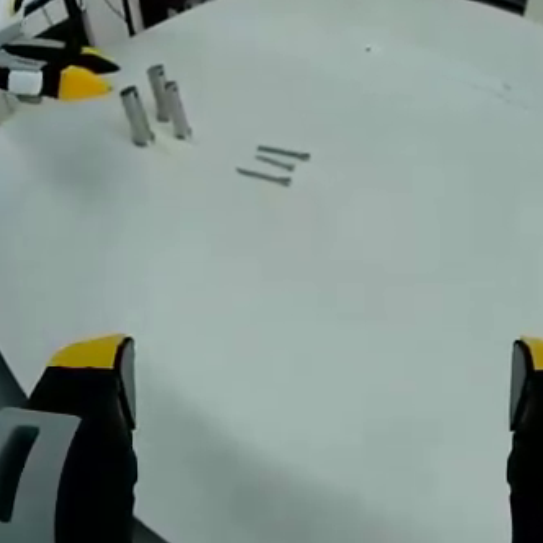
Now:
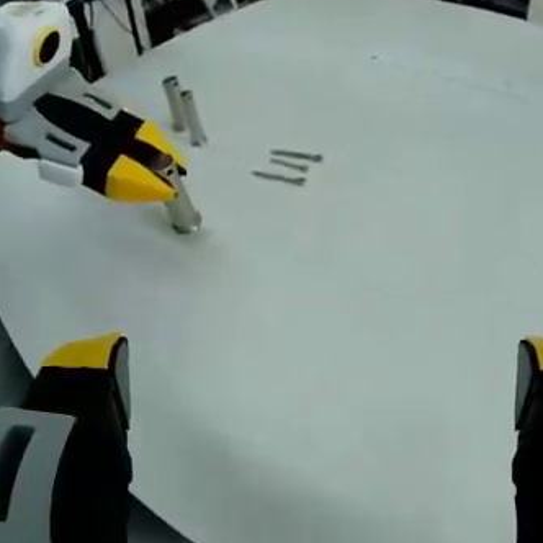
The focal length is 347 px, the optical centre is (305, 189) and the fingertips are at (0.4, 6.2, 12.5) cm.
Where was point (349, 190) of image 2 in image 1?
[338, 187]
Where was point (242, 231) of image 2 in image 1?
[227, 231]
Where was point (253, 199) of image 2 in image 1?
[239, 197]
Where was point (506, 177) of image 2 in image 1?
[500, 184]
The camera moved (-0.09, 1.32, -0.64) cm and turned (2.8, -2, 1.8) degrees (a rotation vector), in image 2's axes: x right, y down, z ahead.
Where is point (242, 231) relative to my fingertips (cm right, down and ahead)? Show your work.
Same point in image 1: (227, 231)
Lens distortion: small
Corrected for the turn = (227, 231) rotated by (-2.8, 2, -1.8) degrees = (241, 250)
Disparity in y = 250 − 231 = 19 px
Pixels from centre = 250 − 189 = 61 px
Depth = (focal length × move down − pixels from centre × move ahead) ÷ disparity = (347 × 1.32 − 61 × (-0.64)) ÷ 19 = (458.04 − (-39.04)) ÷ 19 = 497.08 ÷ 19 = 26.2 cm
Right of the camera = (x − centre x) × depth ÷ focal length = (242 − 305) × 26.2 ÷ 347 = -4.8 cm
Down from the camera = (y − centre y) × depth ÷ focal length = (231 − 189) × 26.2 ÷ 347 = 3.2 cm
Offset = (right, down, depth) − fingertips = (-4.8, 3.2, 26.2) − (0.4, 6.2, 12.5) = (-5.2, -3.0, 13.7) cm
Would the fingertips close on that exact spot? no
